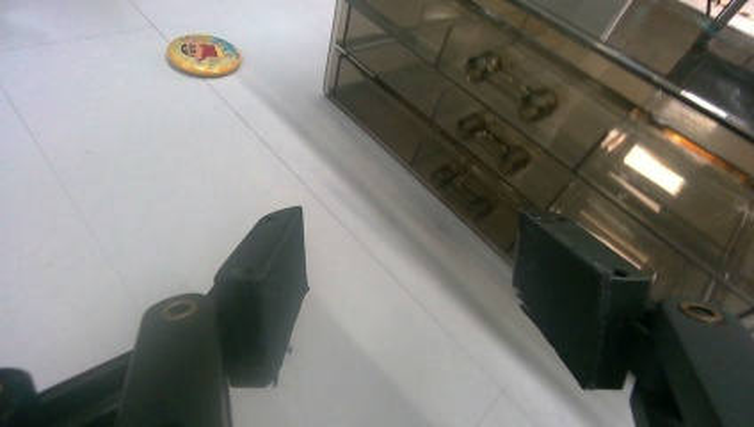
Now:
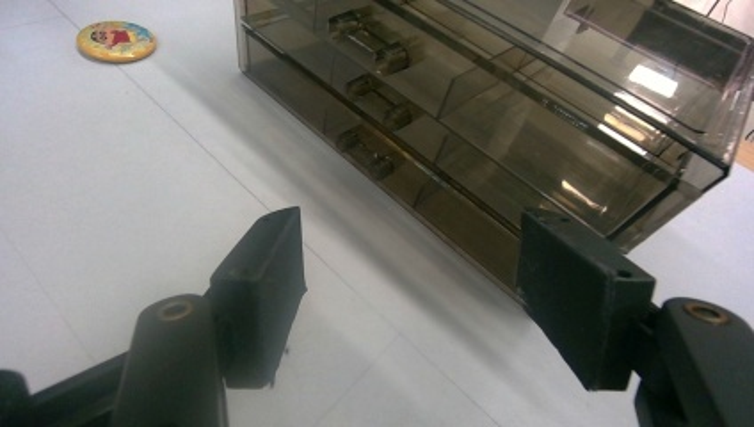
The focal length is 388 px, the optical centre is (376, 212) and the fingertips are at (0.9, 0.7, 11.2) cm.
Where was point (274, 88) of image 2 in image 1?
[358, 113]
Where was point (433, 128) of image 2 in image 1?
[551, 174]
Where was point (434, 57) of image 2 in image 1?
[578, 104]
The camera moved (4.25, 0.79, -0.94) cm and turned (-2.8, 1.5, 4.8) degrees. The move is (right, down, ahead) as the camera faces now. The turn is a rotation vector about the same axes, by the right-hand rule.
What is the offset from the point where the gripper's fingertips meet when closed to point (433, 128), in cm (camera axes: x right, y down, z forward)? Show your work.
Same point in image 1: (551, 174)
Lens distortion: small
With the camera's turn undone = (551, 174) rotated by (2.8, -1.5, -4.8) degrees = (536, 141)
Parallax in x = 536 - 433 = 103 px
Pixels from centre = 536 - 376 = 160 px
Depth = (focal length × move right - pixels from centre × move ahead) / parallax = (388 × 4.25 - 160 × (-0.94)) / 103 = (1649 - (-150.4)) / 103 = 1799.4 / 103 = 17.5 cm
Right of the camera = (x - centre x) × depth / focal length = (433 - 376) × 17.5 / 388 = 2.6 cm
Down from the camera = (y - centre y) × depth / focal length = (128 - 212) × 17.5 / 388 = -3.8 cm
Offset = (right, down, depth) - fingertips = (2.6, -3.8, 17.5) - (0.9, 0.7, 11.2) = (1.7, -4.5, 6.3) cm
If I closed now, would that point be between the fingertips? no
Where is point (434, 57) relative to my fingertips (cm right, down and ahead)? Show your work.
Same point in image 1: (578, 104)
Lens distortion: small
With the camera's turn undone = (578, 104) rotated by (2.8, -1.5, -4.8) degrees = (558, 69)
Parallax in x = 558 - 434 = 124 px
Pixels from centre = 558 - 376 = 182 px
Depth = (focal length × move right - pixels from centre × move ahead) / parallax = (388 × 4.25 - 182 × (-0.94)) / 124 = (1649 - (-171.08)) / 124 = 1820.08 / 124 = 14.7 cm
Right of the camera = (x - centre x) × depth / focal length = (434 - 376) × 14.7 / 388 = 2.2 cm
Down from the camera = (y - centre y) × depth / focal length = (57 - 212) × 14.7 / 388 = -5.9 cm
Offset = (right, down, depth) - fingertips = (2.2, -5.9, 14.7) - (0.9, 0.7, 11.2) = (1.3, -6.6, 3.5) cm
If I closed now, would that point be between the fingertips? no
